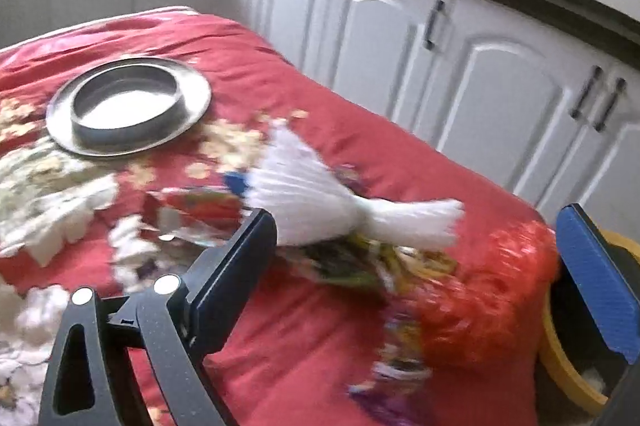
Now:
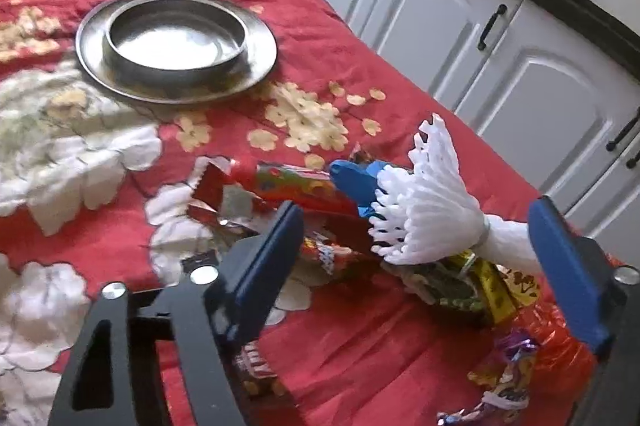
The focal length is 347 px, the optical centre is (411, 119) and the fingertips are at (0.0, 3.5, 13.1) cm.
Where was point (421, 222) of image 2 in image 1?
[276, 210]
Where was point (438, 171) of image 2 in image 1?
[290, 166]
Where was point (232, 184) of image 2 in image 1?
[164, 206]
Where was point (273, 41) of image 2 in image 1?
[206, 86]
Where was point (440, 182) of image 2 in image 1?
[293, 175]
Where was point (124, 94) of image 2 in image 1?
[87, 154]
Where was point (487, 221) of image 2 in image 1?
[365, 205]
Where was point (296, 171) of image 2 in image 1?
[215, 189]
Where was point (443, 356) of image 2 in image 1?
[354, 333]
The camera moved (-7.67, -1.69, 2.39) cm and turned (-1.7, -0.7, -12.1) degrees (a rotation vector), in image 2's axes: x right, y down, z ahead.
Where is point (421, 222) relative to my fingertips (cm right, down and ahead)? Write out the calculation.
Match in image 1: (276, 210)
Lens distortion: too large to triangulate
Depth by eye ≈ 13.3 cm
Right of the camera ≈ 0.4 cm
Down from the camera ≈ 4.1 cm
From the fingertips = (right, down, depth) - fingertips = (0.4, 4.1, 13.3) - (0.0, 3.5, 13.1) = (0.4, 0.6, 0.2) cm
Between the fingers? yes
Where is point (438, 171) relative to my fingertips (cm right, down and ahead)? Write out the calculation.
Match in image 1: (290, 166)
Lens distortion: small
Corrected for the turn = (290, 166) rotated by (1.7, 0.7, 12.1) degrees = (289, 130)
Shift in x = 289 - 438 = -149 px
Pixels from centre = 289 - 411 = -122 px
Depth = (focal length · move right - pixels from centre · move ahead) / shift = (347 · (-7.67) - (-122) · 2.39) / (-149) = (-2661.49 - (-291.58)) / (-149) = -2369.91 / (-149) = 15.9 cm
Right of the camera = (x - centre x) · depth / focal length = (438 - 411) · 15.9 / 347 = 1.2 cm
Down from the camera = (y - centre y) · depth / focal length = (171 - 119) · 15.9 / 347 = 2.4 cm
From the fingertips = (right, down, depth) - fingertips = (1.2, 2.4, 15.9) - (0.0, 3.5, 13.1) = (1.2, -1.1, 2.8) cm
Between the fingers? no
